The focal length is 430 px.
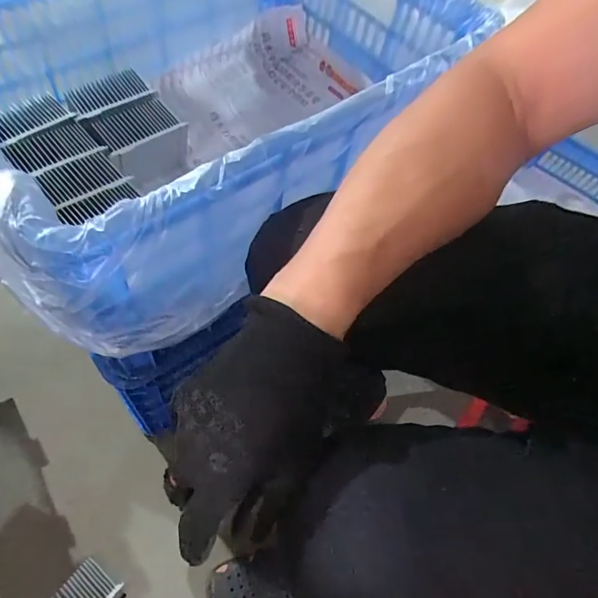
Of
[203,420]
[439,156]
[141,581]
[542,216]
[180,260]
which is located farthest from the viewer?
[141,581]

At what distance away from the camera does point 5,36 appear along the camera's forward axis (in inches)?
16.26

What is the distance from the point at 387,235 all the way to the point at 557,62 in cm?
14.4

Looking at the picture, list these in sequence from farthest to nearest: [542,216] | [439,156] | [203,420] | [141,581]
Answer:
[141,581] → [542,216] → [439,156] → [203,420]

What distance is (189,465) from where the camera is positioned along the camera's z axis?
0.715 ft

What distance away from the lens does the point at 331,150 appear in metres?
0.381

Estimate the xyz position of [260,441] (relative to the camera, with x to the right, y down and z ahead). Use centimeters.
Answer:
(-2.5, 8.5, 24.4)

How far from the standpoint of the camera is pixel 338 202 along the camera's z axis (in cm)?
28.1

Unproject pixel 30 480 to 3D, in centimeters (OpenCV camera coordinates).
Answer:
(-42.9, 29.0, 60.5)

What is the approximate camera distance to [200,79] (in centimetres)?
60.3

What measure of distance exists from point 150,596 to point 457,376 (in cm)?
53.7

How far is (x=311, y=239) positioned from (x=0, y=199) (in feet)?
0.649

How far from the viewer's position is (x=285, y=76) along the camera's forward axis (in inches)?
25.78

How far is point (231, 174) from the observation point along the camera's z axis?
30.3 centimetres

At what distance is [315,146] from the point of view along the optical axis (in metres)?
0.353

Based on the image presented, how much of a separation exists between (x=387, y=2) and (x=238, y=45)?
0.209 meters

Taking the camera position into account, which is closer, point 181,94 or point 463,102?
point 463,102

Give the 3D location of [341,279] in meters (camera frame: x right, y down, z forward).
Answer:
(0.020, -0.009, 0.237)

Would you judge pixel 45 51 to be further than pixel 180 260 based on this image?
Yes

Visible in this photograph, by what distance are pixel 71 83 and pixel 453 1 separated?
414 millimetres

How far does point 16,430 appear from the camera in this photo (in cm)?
64.0

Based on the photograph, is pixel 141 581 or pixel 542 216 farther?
pixel 141 581

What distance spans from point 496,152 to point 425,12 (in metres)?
0.279
